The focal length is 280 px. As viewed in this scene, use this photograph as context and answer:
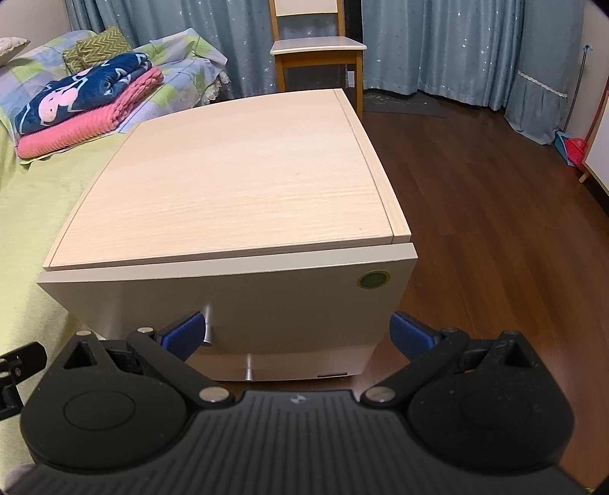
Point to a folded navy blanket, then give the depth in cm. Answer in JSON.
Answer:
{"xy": [84, 91], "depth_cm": 55.8}

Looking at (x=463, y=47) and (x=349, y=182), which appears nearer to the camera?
(x=349, y=182)

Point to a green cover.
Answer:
(23, 213)

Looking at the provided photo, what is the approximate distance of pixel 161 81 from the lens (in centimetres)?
86.3

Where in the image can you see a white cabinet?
(600, 149)

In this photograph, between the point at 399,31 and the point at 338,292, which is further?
the point at 399,31

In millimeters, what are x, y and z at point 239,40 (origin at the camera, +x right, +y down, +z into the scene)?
(-316, -1068, 1205)

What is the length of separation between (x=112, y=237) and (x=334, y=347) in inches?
11.92

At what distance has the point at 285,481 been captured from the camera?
3.3 cm

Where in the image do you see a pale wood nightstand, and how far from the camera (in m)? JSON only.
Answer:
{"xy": [236, 187], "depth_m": 0.282}

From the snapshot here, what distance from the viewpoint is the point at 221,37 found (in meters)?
1.20

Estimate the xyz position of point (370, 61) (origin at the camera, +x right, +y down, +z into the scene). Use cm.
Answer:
(39.9, -102.4, 134.0)

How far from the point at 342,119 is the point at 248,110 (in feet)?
0.51

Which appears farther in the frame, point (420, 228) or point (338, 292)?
point (420, 228)

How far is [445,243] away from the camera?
2.608 ft

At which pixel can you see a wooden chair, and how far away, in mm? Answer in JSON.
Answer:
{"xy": [316, 50], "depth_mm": 955}

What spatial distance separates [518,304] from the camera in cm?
62.4

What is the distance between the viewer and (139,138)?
0.41 meters

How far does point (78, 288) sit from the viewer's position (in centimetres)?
23.8

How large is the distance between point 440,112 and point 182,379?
171.4 cm

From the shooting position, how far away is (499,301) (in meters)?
0.64

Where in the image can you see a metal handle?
(208, 324)

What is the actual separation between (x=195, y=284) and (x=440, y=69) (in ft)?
5.85
